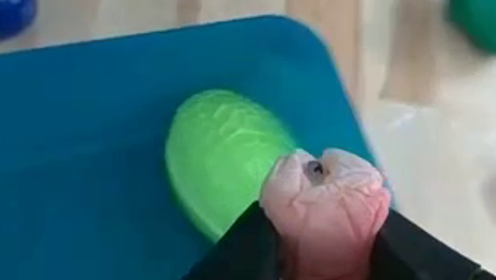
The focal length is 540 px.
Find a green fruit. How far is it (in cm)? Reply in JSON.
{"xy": [228, 140], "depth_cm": 18.9}
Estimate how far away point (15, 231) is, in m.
0.20
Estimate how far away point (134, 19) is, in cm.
25.5
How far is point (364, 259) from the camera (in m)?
0.09
